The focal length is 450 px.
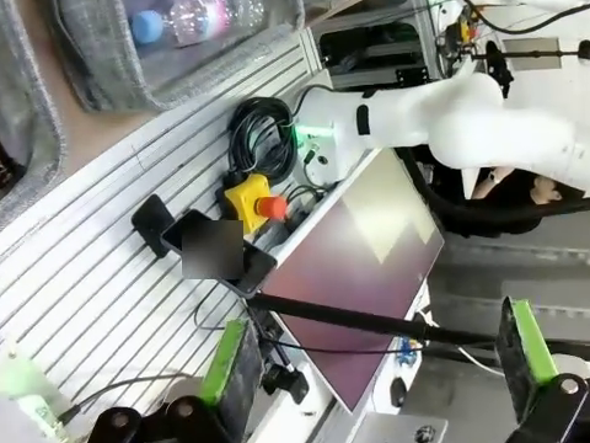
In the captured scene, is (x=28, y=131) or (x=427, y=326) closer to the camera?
(x=28, y=131)

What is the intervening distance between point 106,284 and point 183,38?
34.0cm

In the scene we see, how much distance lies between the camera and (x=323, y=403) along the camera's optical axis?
89.1 centimetres

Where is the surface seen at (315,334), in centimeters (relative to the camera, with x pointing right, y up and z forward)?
(3.9, -21.7, 84.2)

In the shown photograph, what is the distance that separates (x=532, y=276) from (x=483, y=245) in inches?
21.01

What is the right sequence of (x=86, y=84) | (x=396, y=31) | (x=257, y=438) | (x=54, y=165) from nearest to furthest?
(x=54, y=165), (x=86, y=84), (x=257, y=438), (x=396, y=31)

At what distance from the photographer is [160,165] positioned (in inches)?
24.86

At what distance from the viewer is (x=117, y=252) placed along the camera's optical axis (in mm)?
579

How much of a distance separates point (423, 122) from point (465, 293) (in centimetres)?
272.5

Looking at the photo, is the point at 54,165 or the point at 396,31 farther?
the point at 396,31

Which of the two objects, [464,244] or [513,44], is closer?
[513,44]

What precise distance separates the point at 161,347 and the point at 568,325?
9.203 feet

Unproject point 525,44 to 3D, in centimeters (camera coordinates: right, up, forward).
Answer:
(145.0, 109.4, 238.5)

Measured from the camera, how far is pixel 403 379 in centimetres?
128.4

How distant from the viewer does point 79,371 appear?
0.527 m

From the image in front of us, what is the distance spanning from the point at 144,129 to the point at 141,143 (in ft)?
0.065

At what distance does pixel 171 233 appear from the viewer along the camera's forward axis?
57.9 cm

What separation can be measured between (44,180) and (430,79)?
1791 mm

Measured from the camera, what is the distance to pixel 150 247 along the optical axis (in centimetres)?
62.8

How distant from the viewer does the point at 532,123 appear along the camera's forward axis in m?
0.607

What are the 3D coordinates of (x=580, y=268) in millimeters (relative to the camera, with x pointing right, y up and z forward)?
(2082, -364, 2781)

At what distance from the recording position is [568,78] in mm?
2776

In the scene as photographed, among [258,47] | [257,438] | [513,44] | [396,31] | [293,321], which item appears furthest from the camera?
[513,44]
